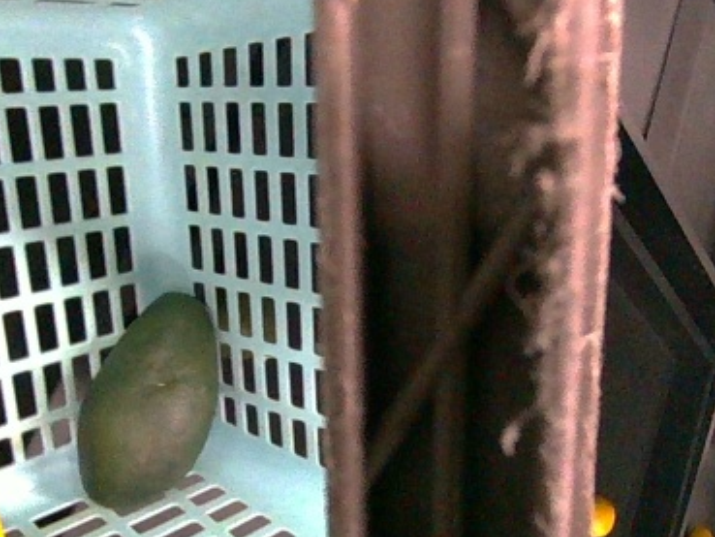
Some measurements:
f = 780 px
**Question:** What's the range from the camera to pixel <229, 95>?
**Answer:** Around 303 mm.

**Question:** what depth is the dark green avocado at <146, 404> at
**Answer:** Roughly 319 mm.

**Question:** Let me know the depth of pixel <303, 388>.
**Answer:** The camera is 319 mm from pixel <303, 388>.

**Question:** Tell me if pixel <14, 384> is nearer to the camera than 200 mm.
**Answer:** nope

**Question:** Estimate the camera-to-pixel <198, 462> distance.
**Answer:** It's roughly 355 mm from the lens.

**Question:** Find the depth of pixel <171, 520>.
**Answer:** The camera is 325 mm from pixel <171, 520>.

